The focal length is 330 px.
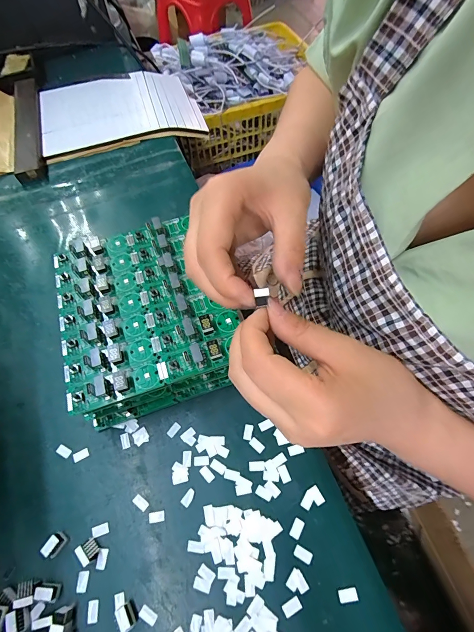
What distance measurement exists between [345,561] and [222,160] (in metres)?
1.13

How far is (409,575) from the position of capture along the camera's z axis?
2.236ft

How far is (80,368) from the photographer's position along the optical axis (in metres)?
0.24

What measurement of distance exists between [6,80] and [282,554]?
0.66m

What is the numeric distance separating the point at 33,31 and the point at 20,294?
0.45 m

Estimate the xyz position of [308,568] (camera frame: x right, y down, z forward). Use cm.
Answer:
(4.6, 16.3, 21.6)

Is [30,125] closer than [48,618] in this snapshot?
No

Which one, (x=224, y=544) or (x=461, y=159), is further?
(x=224, y=544)

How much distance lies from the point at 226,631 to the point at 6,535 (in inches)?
6.40

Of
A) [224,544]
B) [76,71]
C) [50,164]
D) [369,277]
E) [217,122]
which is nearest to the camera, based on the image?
[369,277]

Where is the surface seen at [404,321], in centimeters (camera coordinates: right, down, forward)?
(9.6, 0.3, 19.1)

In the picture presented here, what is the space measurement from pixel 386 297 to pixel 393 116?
10.0 centimetres

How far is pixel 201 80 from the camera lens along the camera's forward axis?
0.99 m

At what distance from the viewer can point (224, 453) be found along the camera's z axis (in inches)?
9.87

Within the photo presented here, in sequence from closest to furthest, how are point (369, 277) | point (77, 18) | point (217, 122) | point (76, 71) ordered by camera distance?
point (369, 277) < point (77, 18) < point (76, 71) < point (217, 122)

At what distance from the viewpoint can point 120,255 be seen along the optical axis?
0.940 ft

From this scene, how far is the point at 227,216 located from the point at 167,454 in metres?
0.18

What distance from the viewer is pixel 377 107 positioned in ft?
0.66

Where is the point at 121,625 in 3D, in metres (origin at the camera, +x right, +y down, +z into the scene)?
(-0.070, 0.187, 0.200)

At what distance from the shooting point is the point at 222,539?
8.88 inches

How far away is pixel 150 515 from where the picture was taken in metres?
0.23

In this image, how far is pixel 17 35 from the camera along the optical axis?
482 millimetres

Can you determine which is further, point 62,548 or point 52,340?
point 52,340
